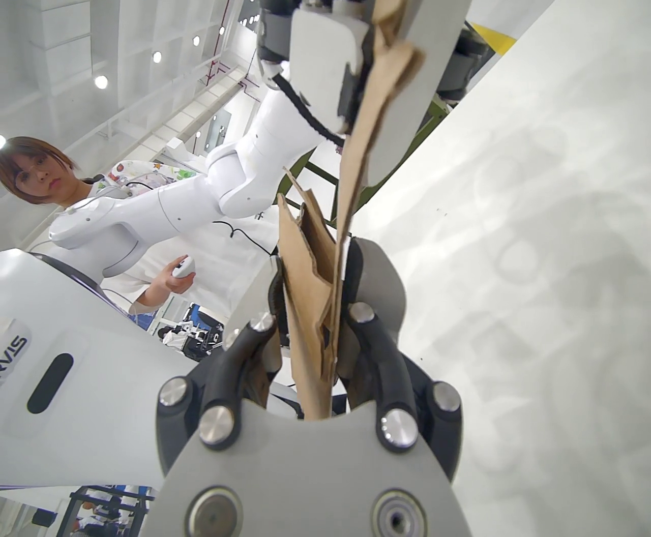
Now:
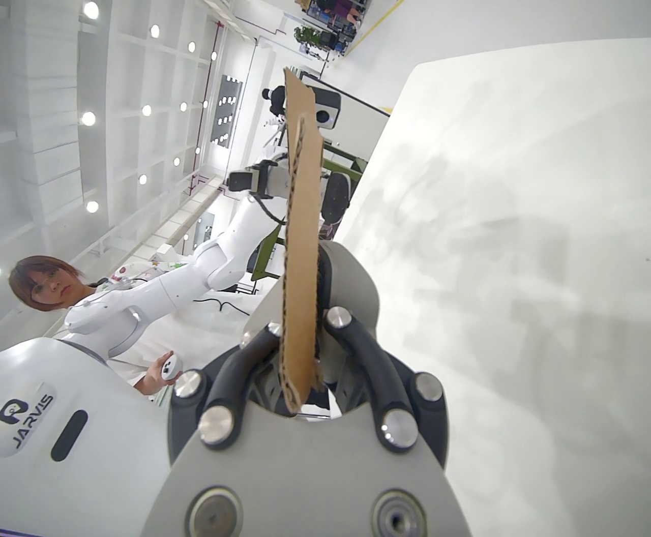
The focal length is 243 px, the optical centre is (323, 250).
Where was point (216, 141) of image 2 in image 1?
[245, 22]
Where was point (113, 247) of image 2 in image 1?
[121, 132]
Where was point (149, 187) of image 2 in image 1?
[164, 68]
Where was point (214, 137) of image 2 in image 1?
[243, 17]
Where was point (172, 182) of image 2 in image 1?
[189, 66]
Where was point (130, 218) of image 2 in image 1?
[141, 102]
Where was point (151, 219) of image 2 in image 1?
[163, 107]
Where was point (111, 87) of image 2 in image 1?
out of view
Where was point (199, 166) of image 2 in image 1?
[221, 50]
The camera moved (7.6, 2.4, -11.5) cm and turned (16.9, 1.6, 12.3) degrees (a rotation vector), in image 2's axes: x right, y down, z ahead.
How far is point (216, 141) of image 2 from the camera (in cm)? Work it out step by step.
In image 1: (245, 22)
Lens distortion: too large to triangulate
Depth ≈ 596.0 cm
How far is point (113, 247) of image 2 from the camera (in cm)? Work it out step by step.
In image 1: (121, 132)
Lens distortion: too large to triangulate
Depth ≈ 474.0 cm
